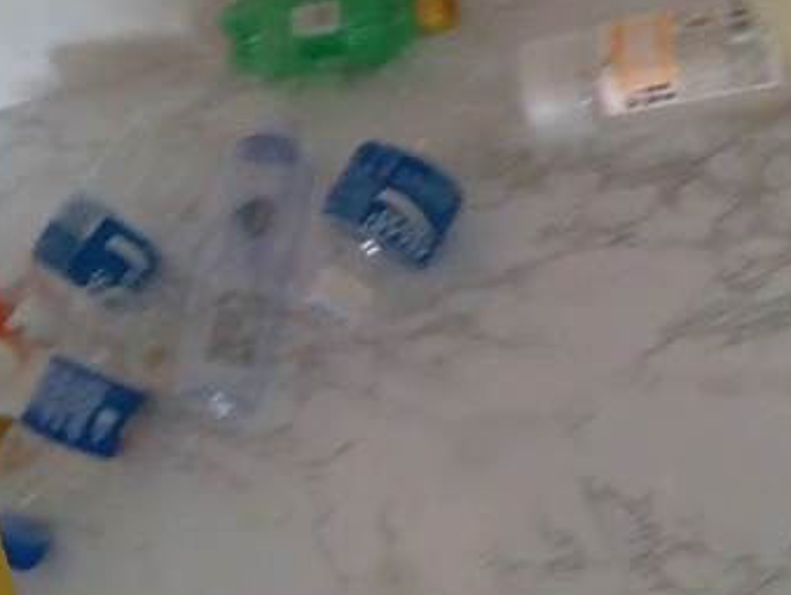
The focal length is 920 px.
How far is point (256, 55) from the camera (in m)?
0.602
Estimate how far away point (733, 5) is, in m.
0.438
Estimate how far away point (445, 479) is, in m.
0.437
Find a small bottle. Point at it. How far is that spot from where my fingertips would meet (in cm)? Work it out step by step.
Where the fingertips would meet: at (466, 576), depth ≈ 9.3 cm
Small bottle: at (260, 211), depth ≈ 55.2 cm
Ahead = object depth - fingertip depth = 55.2 - 9.3 = 45.9 cm
Right of the fingertips ≈ -12.0 cm
Down from the fingertips ≈ -4.1 cm
Straight-line distance = sqrt(ahead^2 + right^2 + down^2) = sqrt(45.9^2 + (-12.0)^2 + (-4.1)^2) = 47.6 cm
